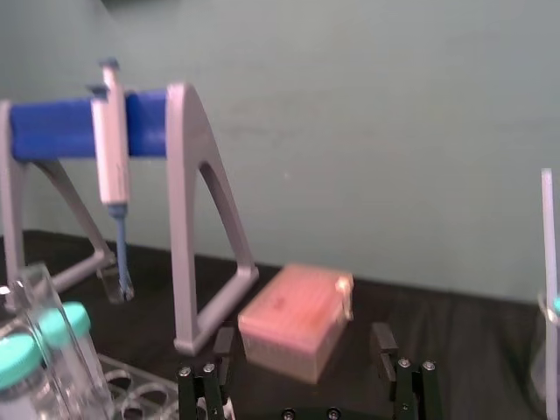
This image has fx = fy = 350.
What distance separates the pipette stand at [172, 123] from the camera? 13.2 in
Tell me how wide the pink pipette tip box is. 3.8 in
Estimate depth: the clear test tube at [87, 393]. 9.6 in
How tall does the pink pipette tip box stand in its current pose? 2.1 in
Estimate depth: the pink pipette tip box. 12.8 in
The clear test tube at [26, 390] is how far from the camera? 8.6 in
